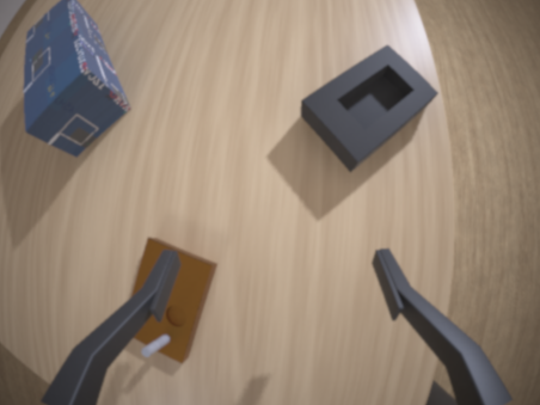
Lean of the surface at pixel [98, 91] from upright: 0°
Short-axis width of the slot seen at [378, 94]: 3 centimeters
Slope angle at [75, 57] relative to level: 1°
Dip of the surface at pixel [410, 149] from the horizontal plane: 0°
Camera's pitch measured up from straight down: 10°
